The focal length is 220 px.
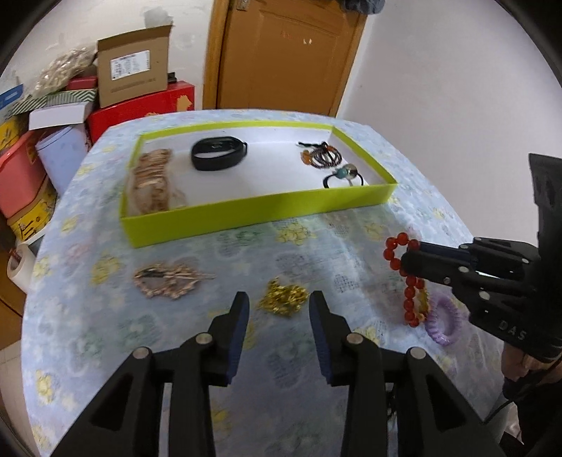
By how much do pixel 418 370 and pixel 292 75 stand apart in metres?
1.211

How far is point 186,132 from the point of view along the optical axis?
22.5 centimetres

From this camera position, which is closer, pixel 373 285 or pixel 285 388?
pixel 285 388

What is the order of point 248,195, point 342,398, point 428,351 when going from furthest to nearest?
point 248,195 → point 428,351 → point 342,398

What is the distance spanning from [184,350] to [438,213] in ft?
1.168

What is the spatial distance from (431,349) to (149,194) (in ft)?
0.821

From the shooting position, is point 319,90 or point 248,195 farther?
point 319,90

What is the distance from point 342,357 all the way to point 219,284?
0.098m

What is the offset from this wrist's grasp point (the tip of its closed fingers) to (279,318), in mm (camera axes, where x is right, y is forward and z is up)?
(1, 4, -16)

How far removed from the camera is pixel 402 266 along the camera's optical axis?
13.6 centimetres

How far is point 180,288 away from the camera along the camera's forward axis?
13.3 cm

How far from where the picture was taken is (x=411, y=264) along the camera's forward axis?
12.9 centimetres

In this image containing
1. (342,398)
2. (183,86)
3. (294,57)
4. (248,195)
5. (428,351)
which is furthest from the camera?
(294,57)

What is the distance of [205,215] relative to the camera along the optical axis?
0.491 ft

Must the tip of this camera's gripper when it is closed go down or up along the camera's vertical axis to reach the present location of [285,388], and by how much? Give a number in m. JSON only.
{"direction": "down", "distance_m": 0.052}

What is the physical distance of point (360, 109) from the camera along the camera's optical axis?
3.879ft

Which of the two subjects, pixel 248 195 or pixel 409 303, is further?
pixel 248 195

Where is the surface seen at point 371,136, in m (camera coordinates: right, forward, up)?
(0.207, 0.406, 0.230)

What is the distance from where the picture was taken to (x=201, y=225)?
156mm

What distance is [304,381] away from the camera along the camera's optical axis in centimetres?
11.0

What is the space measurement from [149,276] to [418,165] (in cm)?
136.7

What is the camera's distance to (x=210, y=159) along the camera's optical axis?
207 millimetres

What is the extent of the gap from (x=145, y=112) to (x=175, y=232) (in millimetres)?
679

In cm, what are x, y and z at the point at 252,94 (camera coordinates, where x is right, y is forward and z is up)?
(-12.3, 84.6, 69.5)

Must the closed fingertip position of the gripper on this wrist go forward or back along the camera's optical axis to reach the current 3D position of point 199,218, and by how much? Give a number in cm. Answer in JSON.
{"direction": "forward", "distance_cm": 1.9}

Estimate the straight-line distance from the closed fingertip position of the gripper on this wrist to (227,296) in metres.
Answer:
0.034

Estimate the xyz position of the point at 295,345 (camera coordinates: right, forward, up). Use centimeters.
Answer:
(1.1, 12.5, -6.5)
